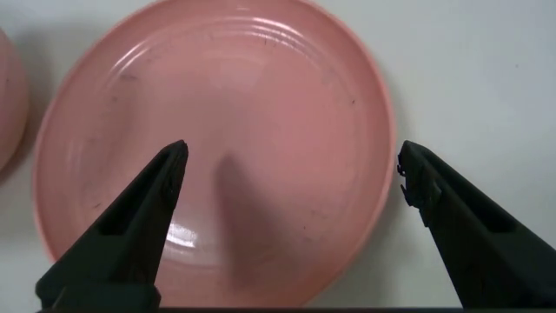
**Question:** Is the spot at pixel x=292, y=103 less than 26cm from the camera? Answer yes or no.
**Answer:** Yes.

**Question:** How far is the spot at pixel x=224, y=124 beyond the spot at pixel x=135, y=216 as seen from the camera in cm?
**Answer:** Roughly 6.2cm.

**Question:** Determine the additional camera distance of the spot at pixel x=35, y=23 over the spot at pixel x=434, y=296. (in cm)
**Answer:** The gap is 7.6cm.

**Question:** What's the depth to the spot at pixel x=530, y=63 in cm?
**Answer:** It's roughly 12.6cm from the lens.

